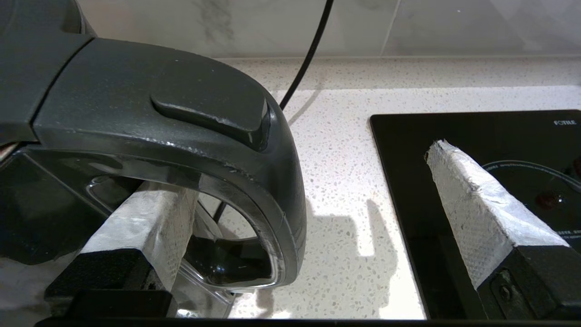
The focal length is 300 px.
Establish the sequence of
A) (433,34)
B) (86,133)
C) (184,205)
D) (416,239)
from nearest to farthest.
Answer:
(86,133), (184,205), (416,239), (433,34)

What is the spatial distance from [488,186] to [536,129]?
16.17 inches

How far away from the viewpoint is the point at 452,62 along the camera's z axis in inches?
15.33

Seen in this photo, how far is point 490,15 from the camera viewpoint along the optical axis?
339 mm

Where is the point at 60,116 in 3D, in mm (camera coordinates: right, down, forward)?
(-53, -12, 67)

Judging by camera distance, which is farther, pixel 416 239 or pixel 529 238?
pixel 416 239

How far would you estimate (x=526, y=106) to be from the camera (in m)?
0.421

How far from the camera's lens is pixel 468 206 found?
0.317 ft

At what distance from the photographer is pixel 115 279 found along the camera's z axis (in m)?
0.067

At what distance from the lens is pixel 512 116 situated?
0.406 meters

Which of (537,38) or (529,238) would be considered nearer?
(529,238)

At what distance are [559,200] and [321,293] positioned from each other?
30.2 cm

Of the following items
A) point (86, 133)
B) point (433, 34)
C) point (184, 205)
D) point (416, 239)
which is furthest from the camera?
point (433, 34)

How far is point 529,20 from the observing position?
35.1cm

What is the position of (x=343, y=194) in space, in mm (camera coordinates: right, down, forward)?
(58, 30, 328)

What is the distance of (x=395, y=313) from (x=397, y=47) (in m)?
0.296

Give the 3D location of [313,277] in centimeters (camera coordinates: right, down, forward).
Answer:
(2.0, 10.4, 27.7)

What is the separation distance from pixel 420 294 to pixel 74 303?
283 millimetres

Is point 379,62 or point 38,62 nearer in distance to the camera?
point 38,62

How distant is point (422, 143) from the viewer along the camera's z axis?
1.213 feet

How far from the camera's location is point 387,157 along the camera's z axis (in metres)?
0.355

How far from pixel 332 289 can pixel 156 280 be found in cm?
22.0

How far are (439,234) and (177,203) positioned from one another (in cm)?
28.9
